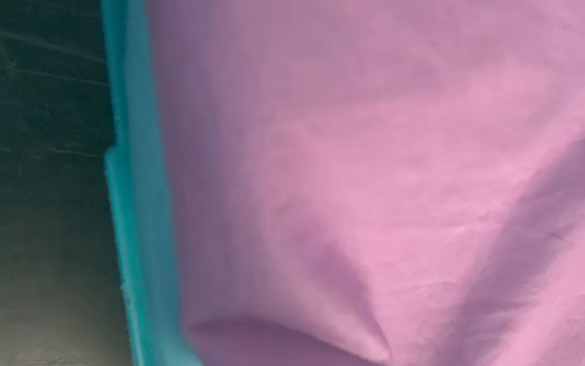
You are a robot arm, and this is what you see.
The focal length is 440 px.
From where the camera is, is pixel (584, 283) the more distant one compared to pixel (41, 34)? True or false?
False.
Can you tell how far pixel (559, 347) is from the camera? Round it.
That's 12cm.
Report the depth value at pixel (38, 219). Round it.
Roughly 22cm.
